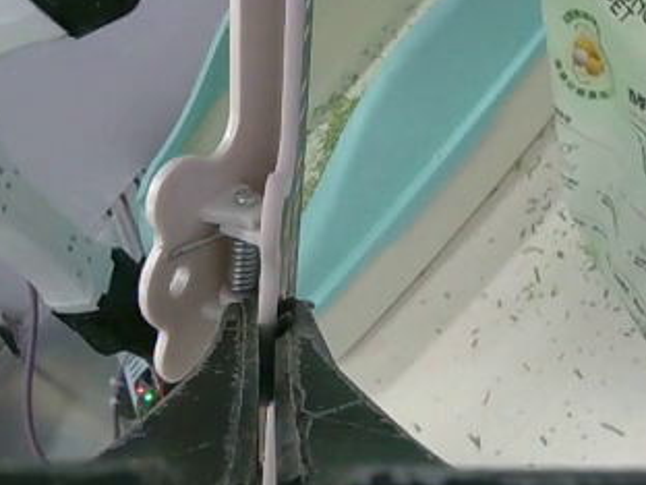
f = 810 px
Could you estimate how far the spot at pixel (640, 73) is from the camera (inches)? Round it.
approx. 14 inches
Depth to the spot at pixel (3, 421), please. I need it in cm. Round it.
approx. 104 centimetres
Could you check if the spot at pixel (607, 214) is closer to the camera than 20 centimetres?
nope
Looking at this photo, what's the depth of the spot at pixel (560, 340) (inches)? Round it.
approx. 22 inches
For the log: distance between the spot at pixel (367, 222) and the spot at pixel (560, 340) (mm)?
approx. 158 millimetres
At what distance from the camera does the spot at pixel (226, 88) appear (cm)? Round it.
approx. 81 centimetres
